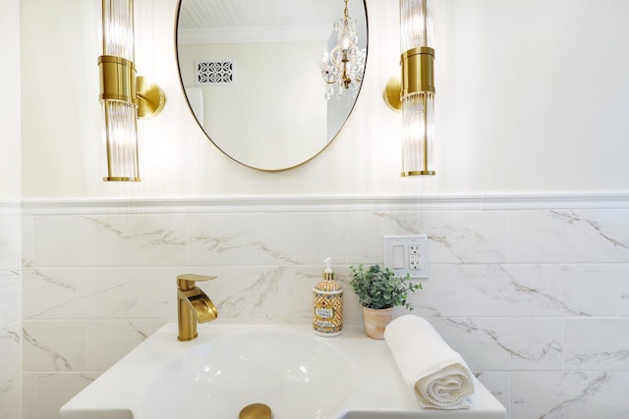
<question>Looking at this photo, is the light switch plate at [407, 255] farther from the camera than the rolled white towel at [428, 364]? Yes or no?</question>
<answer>Yes</answer>
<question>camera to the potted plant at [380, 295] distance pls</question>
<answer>Maybe 935 millimeters.</answer>
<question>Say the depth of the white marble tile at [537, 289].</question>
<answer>Depth: 1022 millimeters.</answer>
